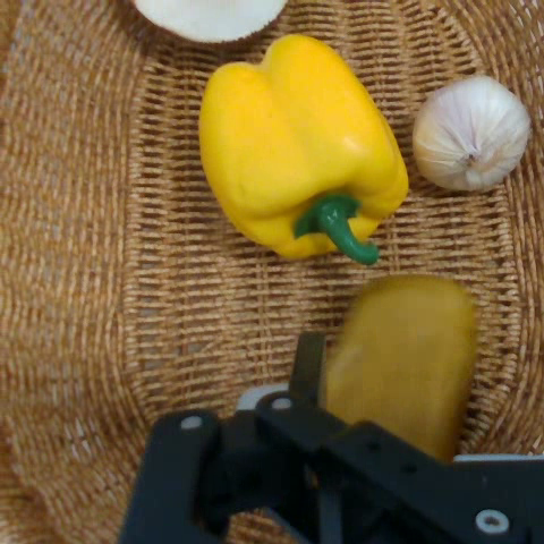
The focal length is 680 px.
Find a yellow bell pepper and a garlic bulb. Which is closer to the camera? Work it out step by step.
Yellow bell pepper: pixel (295, 147), depth ≈ 24.9 cm
Garlic bulb: pixel (470, 130), depth ≈ 27.9 cm
Comparison: 24.9 < 27.9
Closer to the camera: yellow bell pepper
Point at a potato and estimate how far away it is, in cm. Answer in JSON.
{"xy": [402, 358], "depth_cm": 26.2}
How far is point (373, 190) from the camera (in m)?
0.264
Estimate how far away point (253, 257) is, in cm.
30.7
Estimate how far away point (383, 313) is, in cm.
27.1
